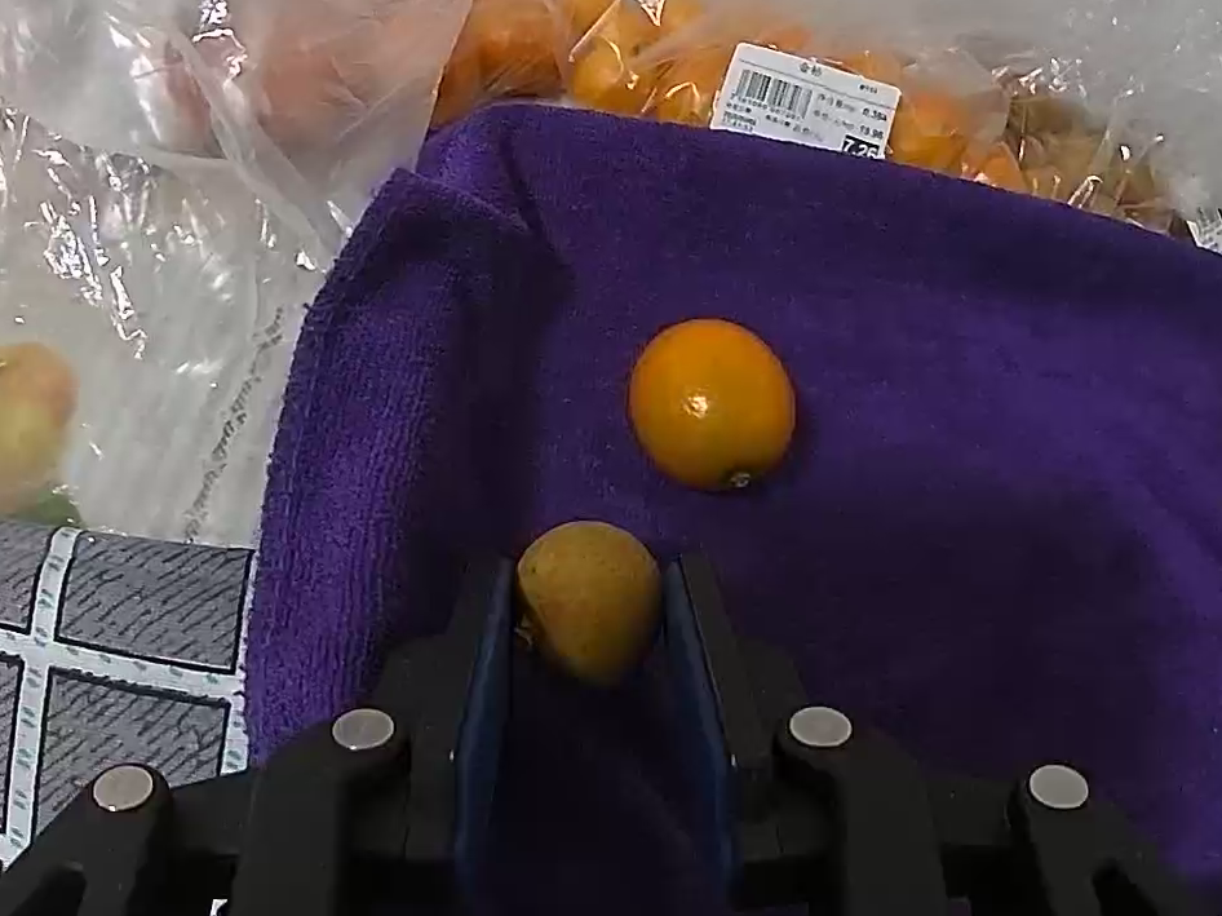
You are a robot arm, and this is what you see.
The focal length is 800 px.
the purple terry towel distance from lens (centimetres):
15.9
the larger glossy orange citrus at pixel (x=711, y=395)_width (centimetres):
3.2
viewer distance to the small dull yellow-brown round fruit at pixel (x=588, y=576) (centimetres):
11.3
